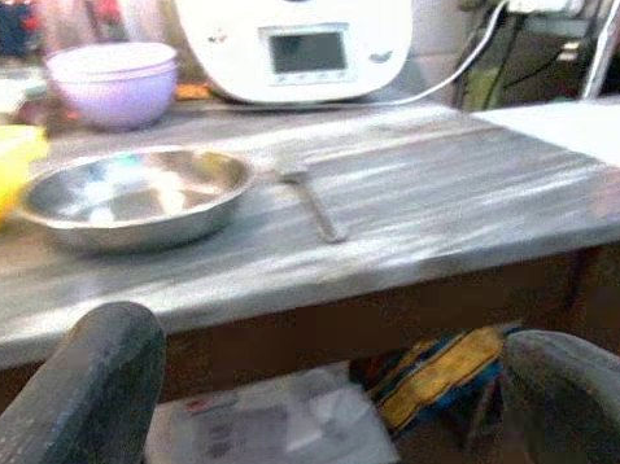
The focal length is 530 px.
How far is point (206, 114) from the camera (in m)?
0.657
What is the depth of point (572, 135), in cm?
54.6
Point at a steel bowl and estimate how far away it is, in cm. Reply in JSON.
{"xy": [156, 197], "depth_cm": 39.9}
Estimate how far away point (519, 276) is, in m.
0.370
